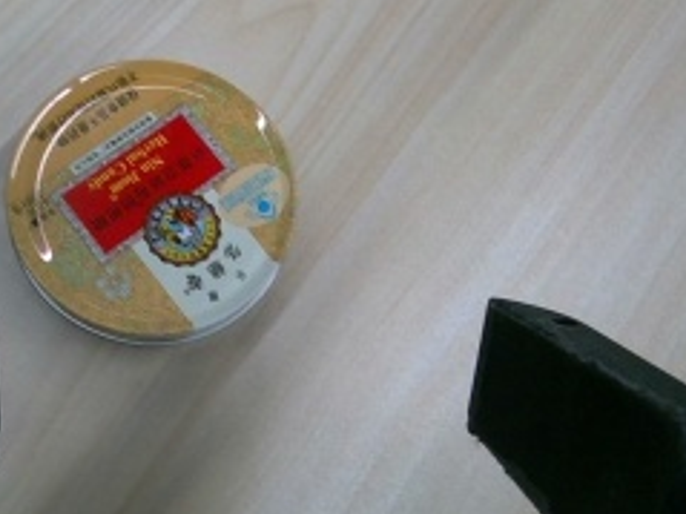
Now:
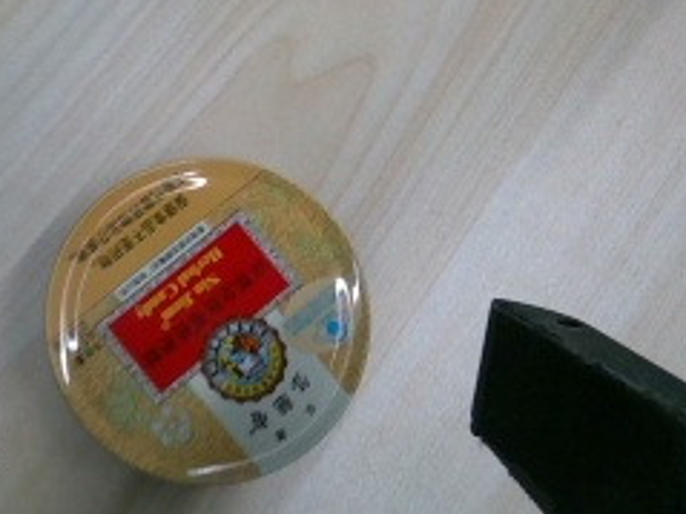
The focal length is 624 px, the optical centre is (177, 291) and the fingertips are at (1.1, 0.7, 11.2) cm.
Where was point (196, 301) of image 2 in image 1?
[142, 178]
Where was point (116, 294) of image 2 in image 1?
[71, 168]
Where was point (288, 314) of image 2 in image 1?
[223, 193]
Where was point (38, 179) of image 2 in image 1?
[11, 91]
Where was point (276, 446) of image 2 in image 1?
[209, 305]
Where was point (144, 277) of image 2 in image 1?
[97, 155]
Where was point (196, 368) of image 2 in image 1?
[139, 235]
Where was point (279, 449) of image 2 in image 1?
[211, 307]
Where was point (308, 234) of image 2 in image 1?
[244, 127]
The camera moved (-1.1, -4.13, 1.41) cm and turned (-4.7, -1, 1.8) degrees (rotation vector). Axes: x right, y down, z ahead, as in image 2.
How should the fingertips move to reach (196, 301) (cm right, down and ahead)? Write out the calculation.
In image 1: (142, 178)
Lens distortion: small
Corrected for the turn = (142, 178) rotated by (4.7, 1, -1.8) degrees = (148, 125)
Disparity in y = 125 - 301 = -176 px
Pixels from centre = 125 - 291 = -166 px
Depth = (focal length * move down - pixels from centre * move ahead) / disparity = (624 * (-4.13) - (-166) * 1.41) / (-176) = (-2577.12 - (-234.06)) / (-176) = -2343.06 / (-176) = 13.3 cm
Right of the camera = (x - centre x) * depth / focal length = (196 - 177) * 13.3 / 624 = 0.4 cm
Down from the camera = (y - centre y) * depth / focal length = (301 - 291) * 13.3 / 624 = 0.2 cm
From the fingertips = (right, down, depth) - fingertips = (0.4, 0.2, 13.3) - (1.1, 0.7, 11.2) = (-0.7, -0.5, 2.1) cm
Would closing now pinch that exact spot? no
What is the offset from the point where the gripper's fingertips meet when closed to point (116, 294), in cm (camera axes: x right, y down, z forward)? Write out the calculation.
In image 1: (71, 168)
Lens distortion: small
Corrected for the turn = (71, 168) rotated by (4.7, 1, -1.8) degrees = (76, 118)
Disparity in y = 118 - 294 = -176 px
Pixels from centre = 118 - 291 = -173 px
Depth = (focal length * move down - pixels from centre * move ahead) / disparity = (624 * (-4.13) - (-173) * 1.41) / (-176) = (-2577.12 - (-243.93)) / (-176) = -2333.19 / (-176) = 13.3 cm
Right of the camera = (x - centre x) * depth / focal length = (116 - 177) * 13.3 / 624 = -1.3 cm
Down from the camera = (y - centre y) * depth / focal length = (294 - 291) * 13.3 / 624 = 0.1 cm
From the fingertips = (right, down, depth) - fingertips = (-1.3, 0.1, 13.3) - (1.1, 0.7, 11.2) = (-2.4, -0.6, 2.1) cm
Would closing now pinch that exact spot? no
